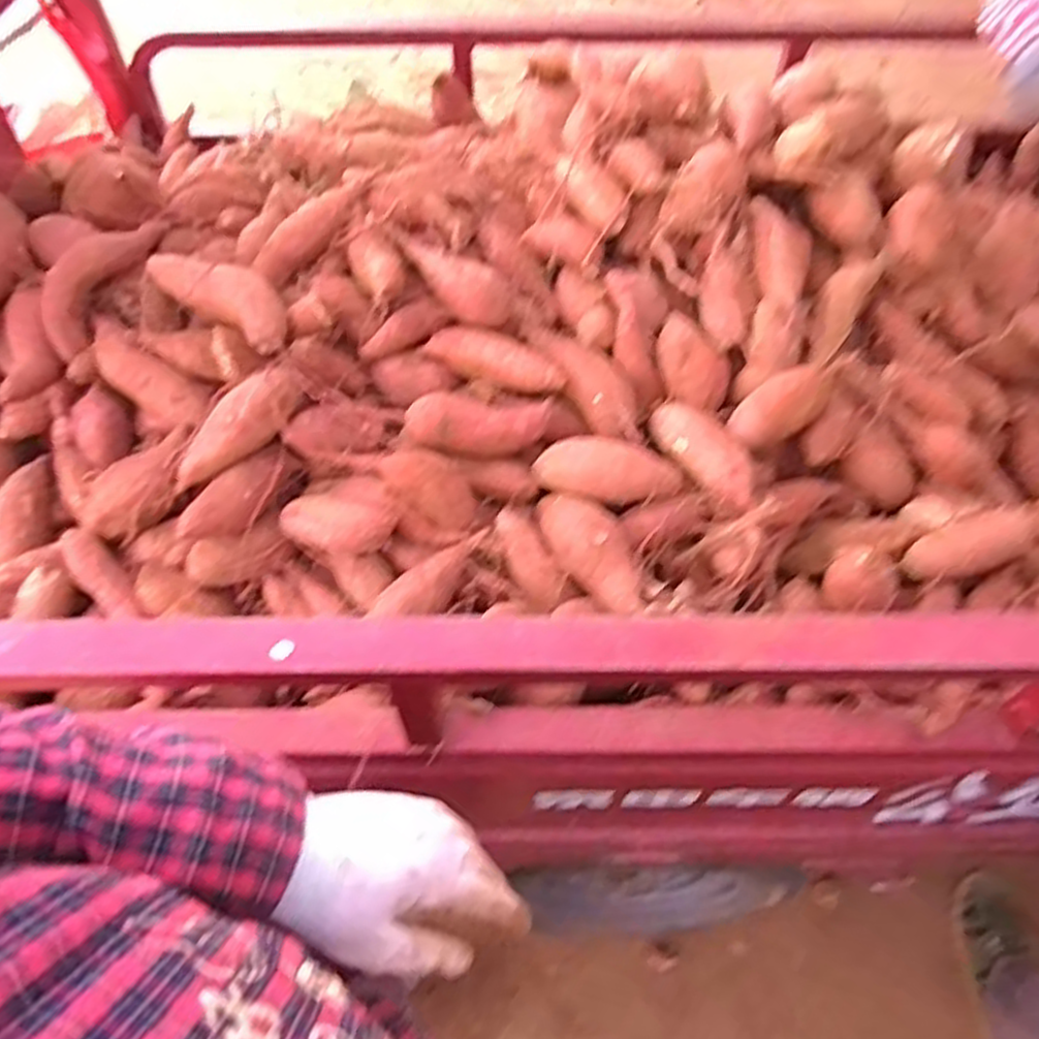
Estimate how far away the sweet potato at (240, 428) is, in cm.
66.9
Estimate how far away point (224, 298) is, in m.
0.688
